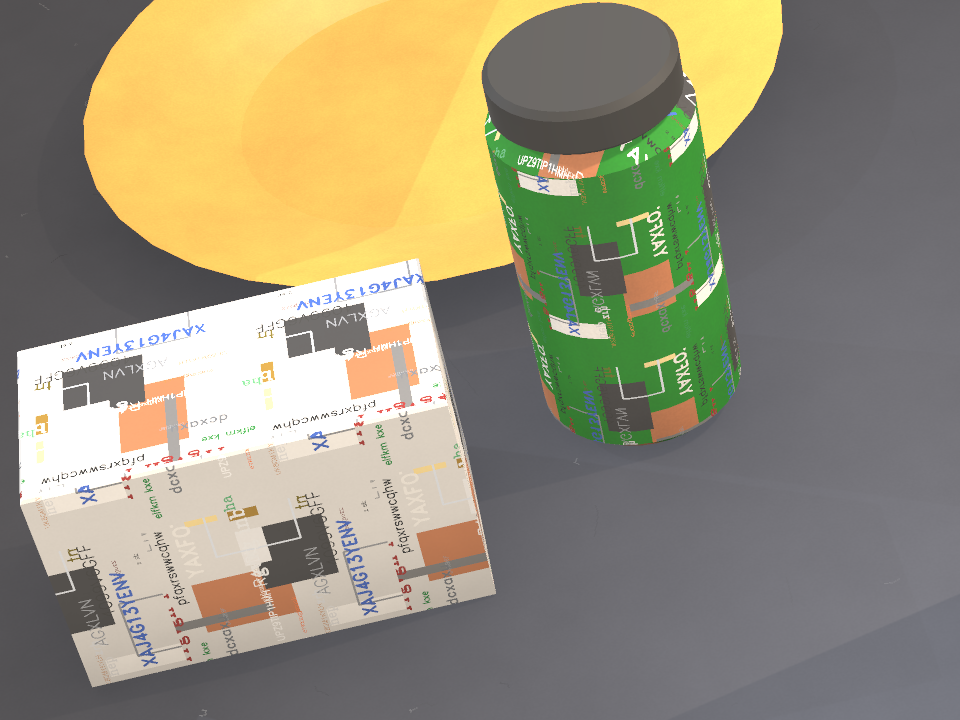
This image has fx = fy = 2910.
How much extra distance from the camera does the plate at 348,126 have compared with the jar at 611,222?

8.3 inches.

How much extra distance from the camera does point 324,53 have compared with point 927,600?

10.1 inches.

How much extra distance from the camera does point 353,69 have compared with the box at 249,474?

10.0 inches.

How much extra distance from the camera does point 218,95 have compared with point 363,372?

9.5 inches.

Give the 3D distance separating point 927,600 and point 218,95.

14.4 inches.

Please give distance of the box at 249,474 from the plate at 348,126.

10.1 inches.

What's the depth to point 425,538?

32.6 inches.

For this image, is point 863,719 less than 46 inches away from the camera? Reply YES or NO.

YES.

